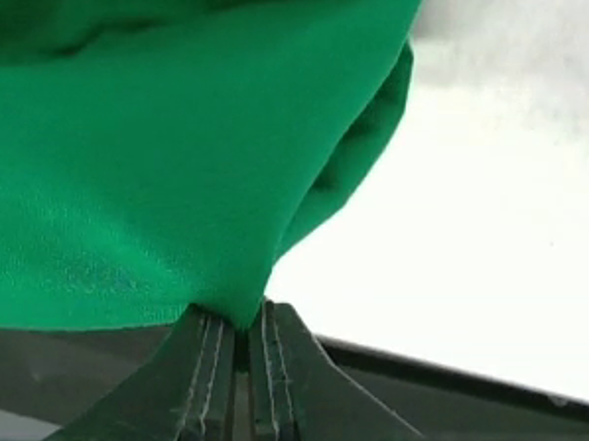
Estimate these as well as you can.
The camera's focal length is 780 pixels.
How far off is the spot at pixel x=333, y=434 from whoever took this picture?
1. 81 mm
2. 124 mm
Answer: 1
Looking at this photo, what's the depth of the spot at pixel x=56, y=410?
1. 2368 mm
2. 856 mm
3. 515 mm
4. 1424 mm
Answer: 3
How far away from the viewer does the spot at pixel x=469, y=50 sit?
1. 283 mm
2. 547 mm
Answer: 1
What is the true 3D distance from the spot at pixel x=333, y=434 to the spot at pixel x=62, y=239?
1. 41 mm
2. 90 mm
3. 61 mm
Answer: 2
Which one is closer to the lens, the spot at pixel x=62, y=239 or the spot at pixel x=528, y=353, in this image?
1. the spot at pixel x=62, y=239
2. the spot at pixel x=528, y=353
Answer: 1
